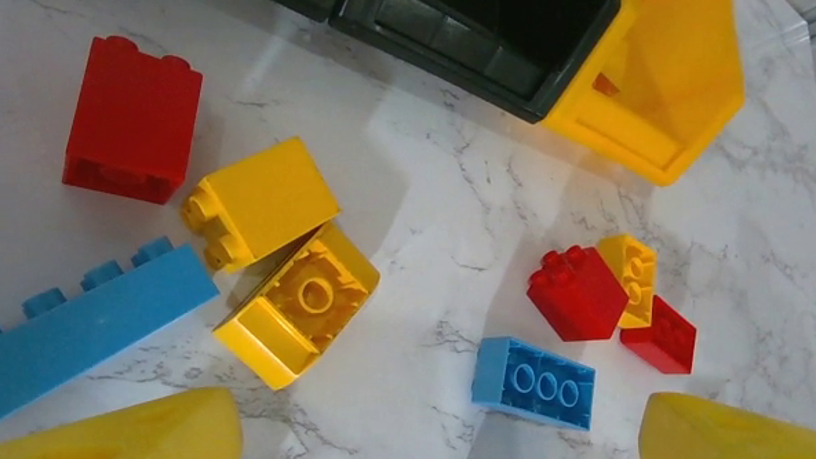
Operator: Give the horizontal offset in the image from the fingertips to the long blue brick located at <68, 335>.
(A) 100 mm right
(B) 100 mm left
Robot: (B) 100 mm left
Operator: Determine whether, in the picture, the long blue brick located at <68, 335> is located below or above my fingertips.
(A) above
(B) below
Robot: (A) above
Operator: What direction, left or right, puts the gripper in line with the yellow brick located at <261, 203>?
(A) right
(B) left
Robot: (B) left
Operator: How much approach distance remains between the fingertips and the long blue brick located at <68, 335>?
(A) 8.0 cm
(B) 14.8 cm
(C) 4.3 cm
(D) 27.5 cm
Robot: (C) 4.3 cm
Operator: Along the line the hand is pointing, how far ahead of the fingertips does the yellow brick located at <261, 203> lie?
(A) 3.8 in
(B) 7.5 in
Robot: (A) 3.8 in
